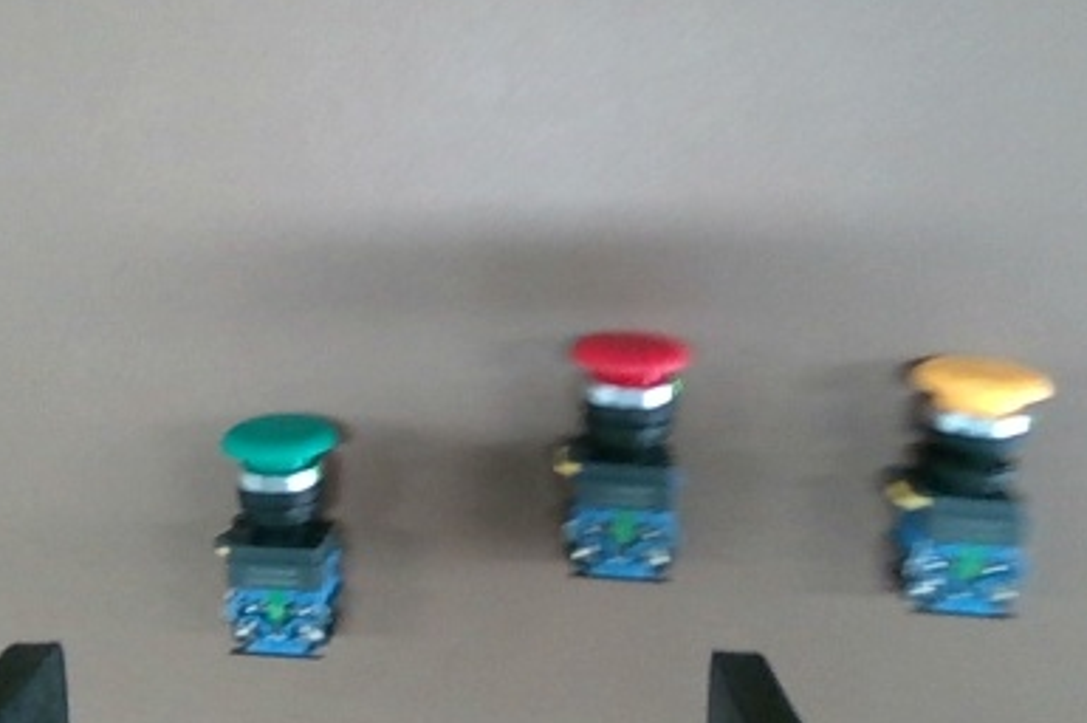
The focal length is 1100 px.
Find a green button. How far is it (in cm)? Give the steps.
Location: (278, 444)
Endpoints: (221, 444), (337, 444)
Span in the image = 337 - 221 = 116 px
Real span ≈ 3.9 cm
Depth = focal length × real span / span in the image = 1100 × 3.9 / 116 = 37.0 cm
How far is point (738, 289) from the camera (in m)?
0.38
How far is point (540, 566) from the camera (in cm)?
39.4
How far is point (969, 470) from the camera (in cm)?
35.5
